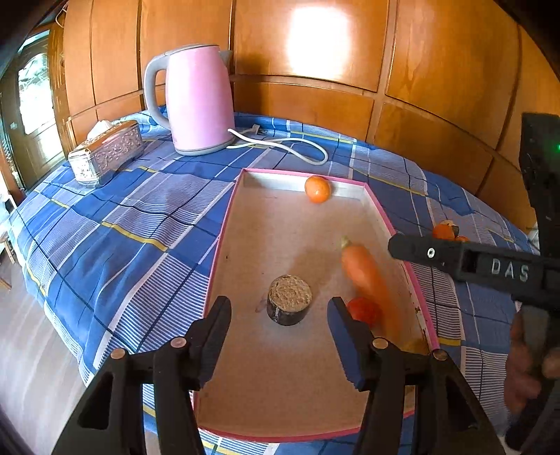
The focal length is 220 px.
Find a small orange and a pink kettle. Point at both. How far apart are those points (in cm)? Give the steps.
Small orange: at (317, 188), depth ≈ 28.1 cm
Pink kettle: at (199, 102), depth ≈ 33.4 cm
Offset across the image ≈ 29.1 cm
Depth offset = 33.4 - 28.1 = 5.3 cm
Distance = √(offset across the image² + depth offset²) = √(29.1² + 5.3²) = 29.6 cm
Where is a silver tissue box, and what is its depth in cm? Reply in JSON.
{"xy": [109, 155], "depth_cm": 33.1}
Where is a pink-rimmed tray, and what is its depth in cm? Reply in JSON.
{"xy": [279, 384], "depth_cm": 13.6}
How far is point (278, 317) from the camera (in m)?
0.165
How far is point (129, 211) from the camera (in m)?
0.273
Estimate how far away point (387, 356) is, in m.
0.066
